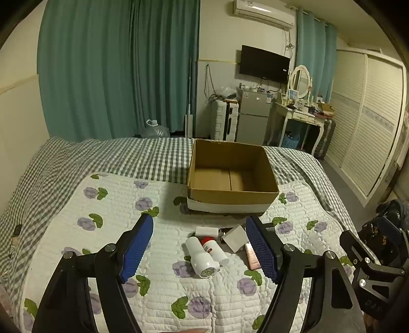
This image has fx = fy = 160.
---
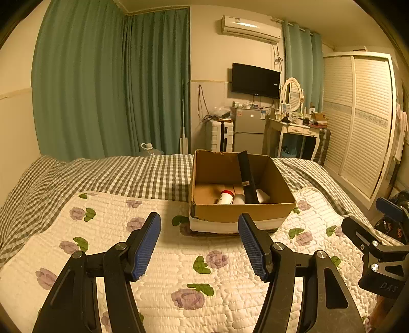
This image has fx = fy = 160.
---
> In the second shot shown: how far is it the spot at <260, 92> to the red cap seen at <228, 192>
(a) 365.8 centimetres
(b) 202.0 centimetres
b
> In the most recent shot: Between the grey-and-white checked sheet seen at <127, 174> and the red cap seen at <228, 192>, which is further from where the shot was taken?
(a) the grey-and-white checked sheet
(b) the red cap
a
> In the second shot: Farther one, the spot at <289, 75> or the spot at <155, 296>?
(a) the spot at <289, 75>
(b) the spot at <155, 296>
a
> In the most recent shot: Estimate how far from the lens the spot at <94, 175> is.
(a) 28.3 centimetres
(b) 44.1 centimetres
b
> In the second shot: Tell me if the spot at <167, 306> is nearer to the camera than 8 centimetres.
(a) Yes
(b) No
b
